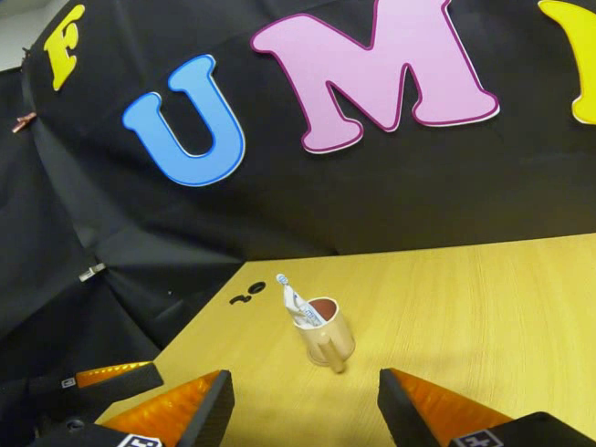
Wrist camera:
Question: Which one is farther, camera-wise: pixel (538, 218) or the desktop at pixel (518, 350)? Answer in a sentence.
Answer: Pixel (538, 218) is more distant.

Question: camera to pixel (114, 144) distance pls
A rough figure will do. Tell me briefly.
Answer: Around 664 millimetres.

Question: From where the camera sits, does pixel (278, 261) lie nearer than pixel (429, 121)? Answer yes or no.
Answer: no

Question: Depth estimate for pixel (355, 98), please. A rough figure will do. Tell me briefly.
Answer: Looks like 459 millimetres.

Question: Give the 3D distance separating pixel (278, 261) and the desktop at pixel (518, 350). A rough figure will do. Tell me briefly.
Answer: Best guess: 714 millimetres.

